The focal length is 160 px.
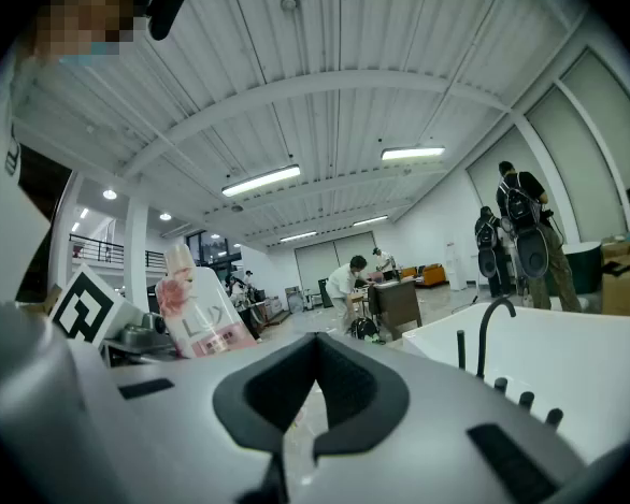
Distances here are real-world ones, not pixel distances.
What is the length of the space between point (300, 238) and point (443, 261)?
452.2 centimetres

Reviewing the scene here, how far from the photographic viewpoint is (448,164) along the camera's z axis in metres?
2.880

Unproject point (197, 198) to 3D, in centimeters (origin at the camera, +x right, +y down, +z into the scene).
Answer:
(-219.6, -101.4, 256.9)

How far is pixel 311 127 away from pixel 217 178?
5.439ft

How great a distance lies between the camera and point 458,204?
10.200ft

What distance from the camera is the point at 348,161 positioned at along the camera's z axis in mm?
2687

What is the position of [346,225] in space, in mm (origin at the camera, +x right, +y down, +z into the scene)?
(1058, -900, 5314)

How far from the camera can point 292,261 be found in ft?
17.654

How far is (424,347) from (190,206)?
155.92 inches

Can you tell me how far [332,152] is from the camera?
237.0 cm

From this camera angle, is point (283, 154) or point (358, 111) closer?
point (358, 111)

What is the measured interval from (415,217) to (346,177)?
3488 millimetres

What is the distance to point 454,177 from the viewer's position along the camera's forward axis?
3034 mm

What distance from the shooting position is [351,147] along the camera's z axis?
7.680ft

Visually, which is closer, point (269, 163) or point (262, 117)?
point (262, 117)

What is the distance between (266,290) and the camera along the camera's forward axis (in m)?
5.275

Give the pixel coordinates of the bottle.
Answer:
(194, 315)

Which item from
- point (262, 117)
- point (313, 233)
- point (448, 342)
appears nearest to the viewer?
point (448, 342)
